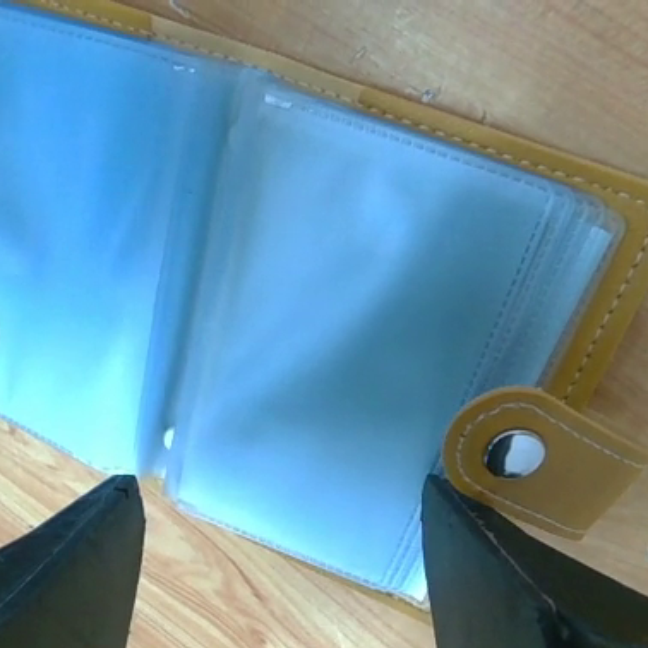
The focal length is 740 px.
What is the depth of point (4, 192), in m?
0.162
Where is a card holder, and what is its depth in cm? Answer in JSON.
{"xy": [275, 266], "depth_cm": 14.2}
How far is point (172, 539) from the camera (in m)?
0.195
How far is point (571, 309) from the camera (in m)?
0.129
